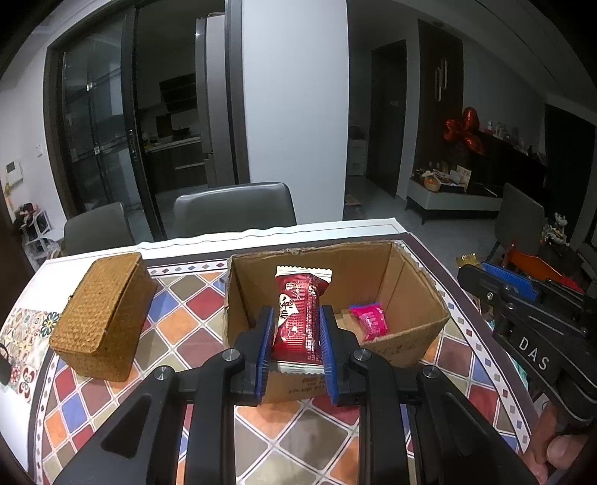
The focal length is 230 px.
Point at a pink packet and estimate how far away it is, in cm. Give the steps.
Pixel: (369, 320)
Endpoints: (359, 323), (384, 314)
Apparent span = √((384 − 359)² + (323 − 314)²) = 27 px
True span ≈ 4.1 cm
Depth = focal length × true span / apparent span = 230 × 4.1 / 27 = 34.9 cm
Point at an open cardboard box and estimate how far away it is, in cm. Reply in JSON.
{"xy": [395, 346], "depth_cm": 20.5}
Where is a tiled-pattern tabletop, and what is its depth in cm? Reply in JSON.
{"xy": [179, 320], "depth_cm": 38.5}
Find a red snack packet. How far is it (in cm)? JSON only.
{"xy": [300, 317], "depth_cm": 11.0}
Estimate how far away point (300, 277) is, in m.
0.128
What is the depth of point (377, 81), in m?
2.460
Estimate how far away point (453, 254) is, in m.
1.745
